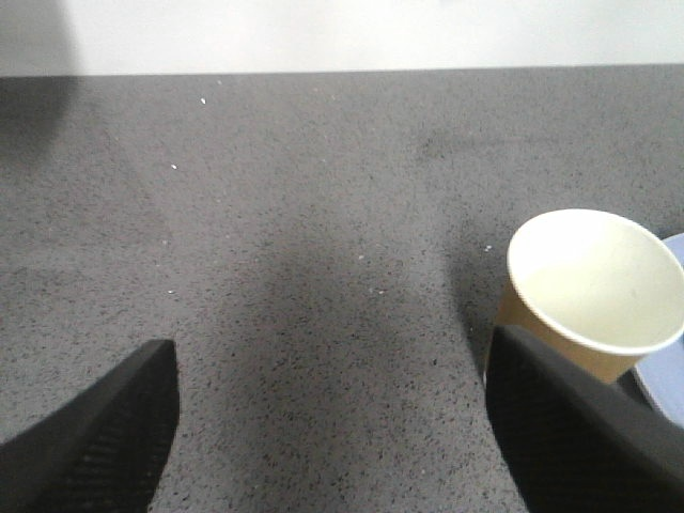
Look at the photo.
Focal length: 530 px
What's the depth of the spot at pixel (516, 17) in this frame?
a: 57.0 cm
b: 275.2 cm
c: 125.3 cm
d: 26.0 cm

a: 57.0 cm

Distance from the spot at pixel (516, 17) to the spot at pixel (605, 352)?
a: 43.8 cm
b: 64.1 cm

a: 43.8 cm

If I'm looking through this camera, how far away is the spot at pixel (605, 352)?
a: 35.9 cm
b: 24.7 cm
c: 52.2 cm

b: 24.7 cm

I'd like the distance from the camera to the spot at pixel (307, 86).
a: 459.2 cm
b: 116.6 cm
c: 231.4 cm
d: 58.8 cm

d: 58.8 cm

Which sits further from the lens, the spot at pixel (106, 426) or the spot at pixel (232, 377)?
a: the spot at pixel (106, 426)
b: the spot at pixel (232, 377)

b: the spot at pixel (232, 377)

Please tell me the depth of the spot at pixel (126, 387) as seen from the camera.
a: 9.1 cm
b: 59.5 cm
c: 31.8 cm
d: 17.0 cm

a: 9.1 cm

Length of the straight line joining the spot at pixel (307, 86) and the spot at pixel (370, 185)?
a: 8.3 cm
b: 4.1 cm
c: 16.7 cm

c: 16.7 cm

